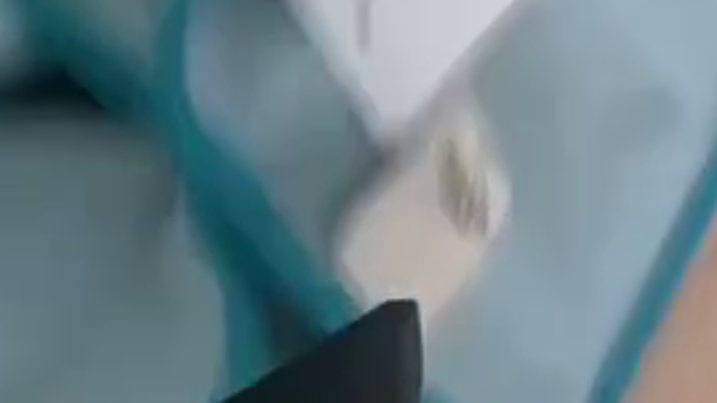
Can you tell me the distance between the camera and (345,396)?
81mm

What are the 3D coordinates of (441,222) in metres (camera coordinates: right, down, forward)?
(0.014, 0.004, 0.145)

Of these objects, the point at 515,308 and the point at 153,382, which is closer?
the point at 153,382

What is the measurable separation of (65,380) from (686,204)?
0.402ft

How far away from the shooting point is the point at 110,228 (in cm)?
13.1

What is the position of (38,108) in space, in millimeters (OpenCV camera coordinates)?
(-42, -13, 130)

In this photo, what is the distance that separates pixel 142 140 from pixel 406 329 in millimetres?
54

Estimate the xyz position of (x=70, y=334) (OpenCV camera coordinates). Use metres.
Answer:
(-0.039, 0.018, 0.132)

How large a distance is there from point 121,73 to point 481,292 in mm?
69

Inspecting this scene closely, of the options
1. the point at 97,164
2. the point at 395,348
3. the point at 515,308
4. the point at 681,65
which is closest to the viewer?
the point at 395,348

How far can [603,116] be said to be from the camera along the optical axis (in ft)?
0.58

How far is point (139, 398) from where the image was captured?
0.13 metres

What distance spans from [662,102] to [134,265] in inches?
4.47

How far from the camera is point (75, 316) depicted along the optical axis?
0.432 feet

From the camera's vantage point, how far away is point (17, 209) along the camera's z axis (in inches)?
4.95

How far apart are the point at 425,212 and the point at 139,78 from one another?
0.05 m

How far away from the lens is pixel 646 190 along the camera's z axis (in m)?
0.18

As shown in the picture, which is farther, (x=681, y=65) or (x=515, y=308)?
(x=681, y=65)

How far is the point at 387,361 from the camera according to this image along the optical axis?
9.0cm

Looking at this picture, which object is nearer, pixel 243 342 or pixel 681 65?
pixel 243 342

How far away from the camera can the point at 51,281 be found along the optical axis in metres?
0.13

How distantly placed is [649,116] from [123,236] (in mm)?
109

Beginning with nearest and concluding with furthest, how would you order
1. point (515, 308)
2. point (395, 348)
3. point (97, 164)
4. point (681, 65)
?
1. point (395, 348)
2. point (97, 164)
3. point (515, 308)
4. point (681, 65)
